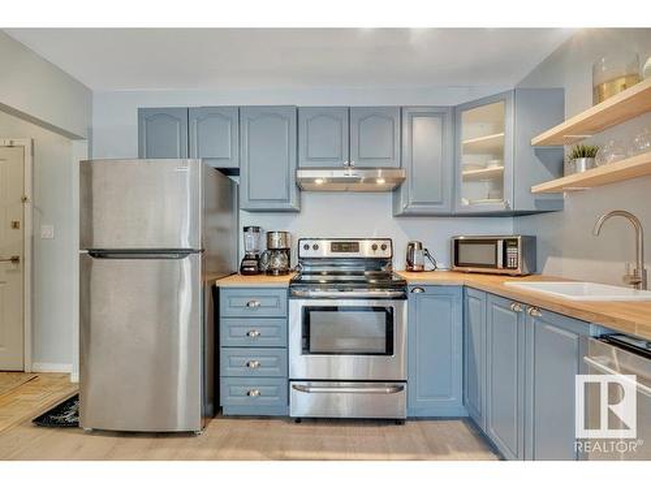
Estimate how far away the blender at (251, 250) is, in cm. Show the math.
Opposite edges: (251, 225), (250, 275)
Physical size ≈ 37.4 cm
Apparent size = √((251 − 250)² + (275 − 225)²) = 50 px
Focal length ≈ 360 px
Depth = focal length × physical size ÷ apparent size = 360 × 37.4 ÷ 50 = 269.3 cm
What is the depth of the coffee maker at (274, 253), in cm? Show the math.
Opposite edges: (275, 230), (275, 275)
Physical size ≈ 33.5 cm
Apparent size = 275 − 230 = 45 px
Depth = focal length × physical size ÷ apparent size = 360 × 33.5 ÷ 45 = 268.0 cm
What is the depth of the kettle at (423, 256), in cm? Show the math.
Opposite edges: (405, 261), (436, 261)
Physical size ≈ 23.3 cm
Apparent size = 436 − 405 = 31 px
Depth = focal length × physical size ÷ apparent size = 360 × 23.3 ÷ 31 = 270.6 cm
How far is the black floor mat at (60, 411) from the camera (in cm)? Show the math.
Opposite edges: (32, 420), (79, 421)
Physical size ≈ 29.1 cm
Apparent size = √((79 − 32)² + (421 − 420)²) = 47 px
Depth = focal length × physical size ÷ apparent size = 360 × 29.1 ÷ 47 = 222.9 cm
